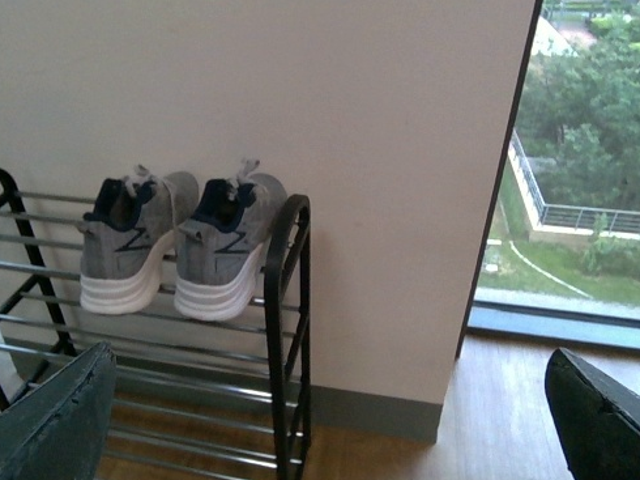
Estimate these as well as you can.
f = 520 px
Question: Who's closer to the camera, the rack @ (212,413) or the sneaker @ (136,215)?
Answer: The sneaker

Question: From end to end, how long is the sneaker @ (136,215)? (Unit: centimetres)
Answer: 16.1 cm

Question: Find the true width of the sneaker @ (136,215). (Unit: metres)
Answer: 0.094 m

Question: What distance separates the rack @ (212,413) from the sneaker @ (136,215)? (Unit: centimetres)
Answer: 58.5 cm

